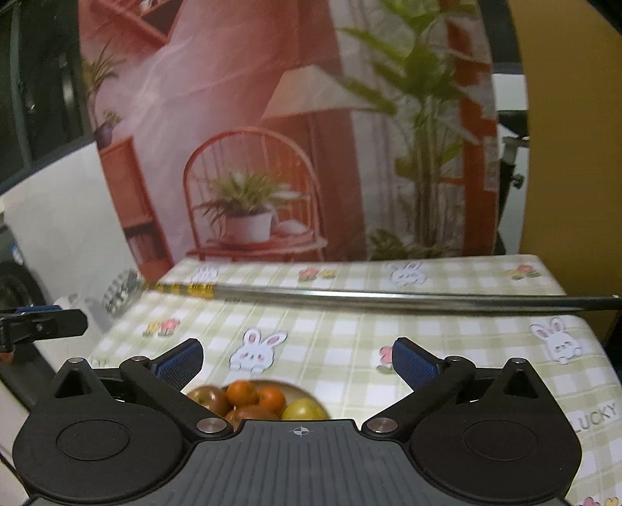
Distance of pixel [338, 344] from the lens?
approximately 42.4cm
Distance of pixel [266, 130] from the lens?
approximately 69.4cm
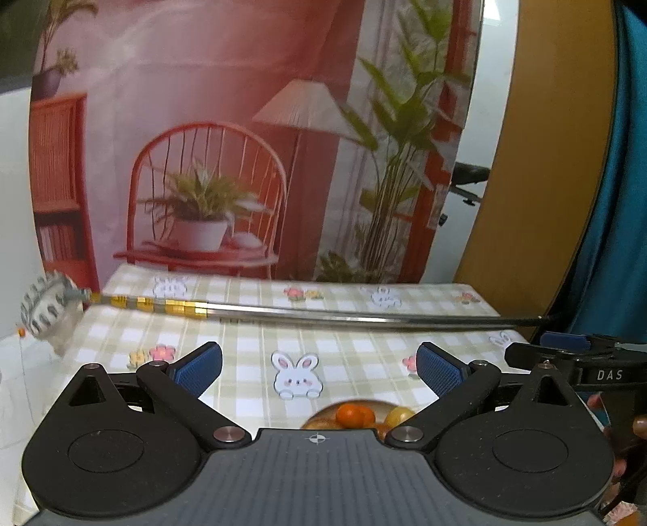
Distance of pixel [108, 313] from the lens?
approximately 44.5cm
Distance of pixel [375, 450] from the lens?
approximately 5.5cm
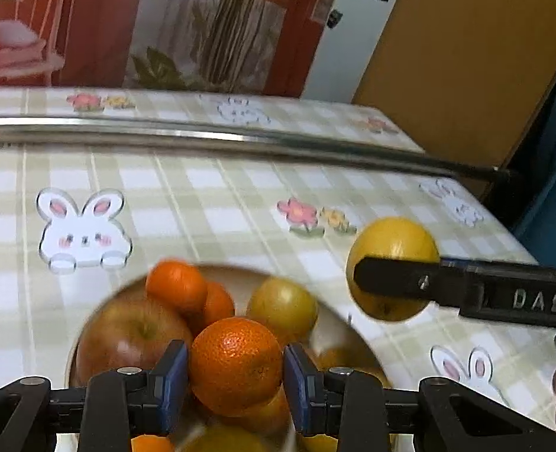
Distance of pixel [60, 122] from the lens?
approximately 37.6cm
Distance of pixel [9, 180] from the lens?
approximately 32.7cm
